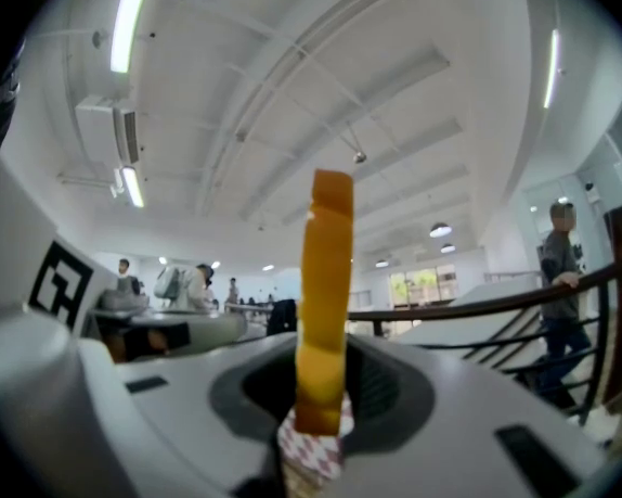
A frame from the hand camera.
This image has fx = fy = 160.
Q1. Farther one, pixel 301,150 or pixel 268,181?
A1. It's pixel 268,181.

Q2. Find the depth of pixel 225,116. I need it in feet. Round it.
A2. I'd say 6 ft.

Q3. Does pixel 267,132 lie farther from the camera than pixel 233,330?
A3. Yes

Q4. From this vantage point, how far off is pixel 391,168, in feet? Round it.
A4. Depth: 11 ft.

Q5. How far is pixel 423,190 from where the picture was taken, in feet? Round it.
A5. Pixel 423,190 sits about 12 ft away.

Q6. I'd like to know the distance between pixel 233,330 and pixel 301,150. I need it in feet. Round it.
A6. That's roughly 11 ft.

